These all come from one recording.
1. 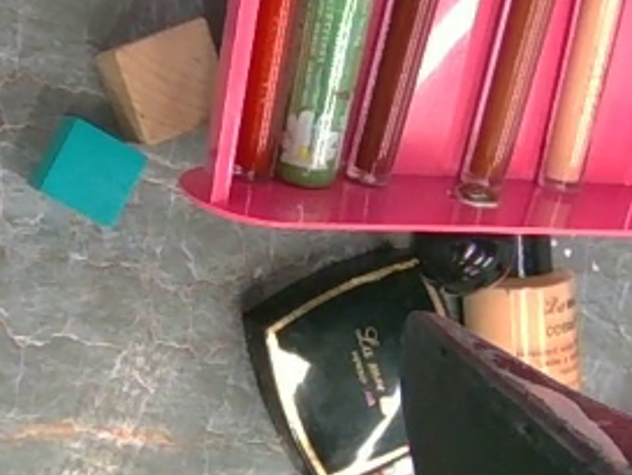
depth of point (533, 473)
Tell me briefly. 0.108 meters from the camera.
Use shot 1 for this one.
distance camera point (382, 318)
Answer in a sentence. I'd estimate 0.342 meters.
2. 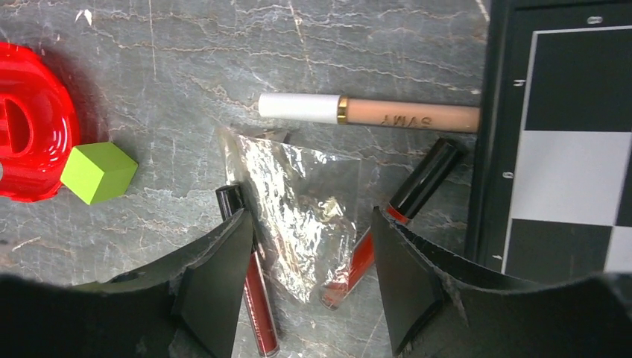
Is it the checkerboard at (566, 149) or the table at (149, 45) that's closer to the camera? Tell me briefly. the checkerboard
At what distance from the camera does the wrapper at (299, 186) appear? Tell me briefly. About 0.169 meters from the camera.
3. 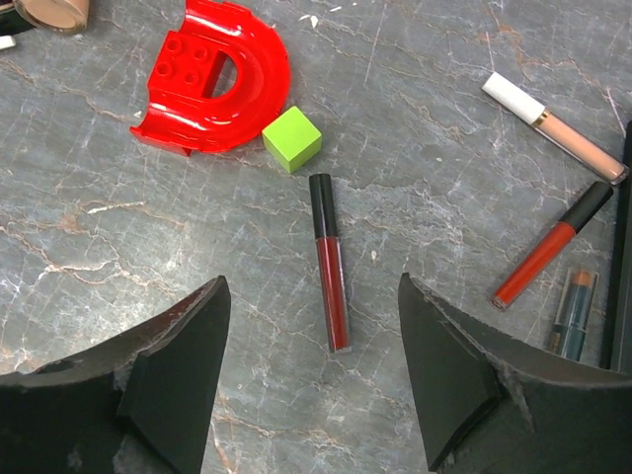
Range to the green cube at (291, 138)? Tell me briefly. Estimated at 0.240 meters.
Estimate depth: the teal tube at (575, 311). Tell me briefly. Maybe 0.246 meters.
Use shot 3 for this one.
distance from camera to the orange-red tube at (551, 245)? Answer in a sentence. The depth is 0.253 meters.
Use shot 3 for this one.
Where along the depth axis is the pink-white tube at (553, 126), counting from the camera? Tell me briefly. Roughly 0.267 meters from the viewpoint.
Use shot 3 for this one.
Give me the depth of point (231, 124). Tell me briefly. Depth: 0.250 meters.
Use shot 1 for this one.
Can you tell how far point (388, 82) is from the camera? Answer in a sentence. It's 0.294 meters away.
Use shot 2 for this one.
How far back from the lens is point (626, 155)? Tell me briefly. Estimated at 0.117 meters.
